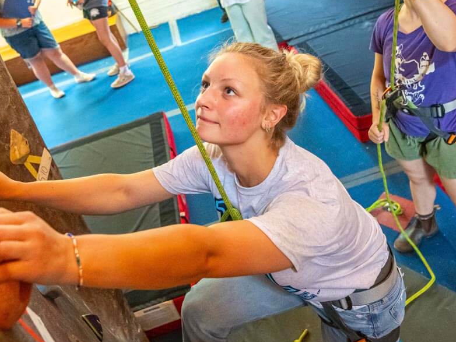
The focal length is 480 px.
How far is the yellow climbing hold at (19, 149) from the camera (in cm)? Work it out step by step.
Edge pixels: (14, 129), (14, 164)
Actual size ~ 11.4 cm
Apparent size = 164 - 129 = 35 px
Depth = focal length * actual size / apparent size = 480 * 11.4 / 35 = 156.3 cm
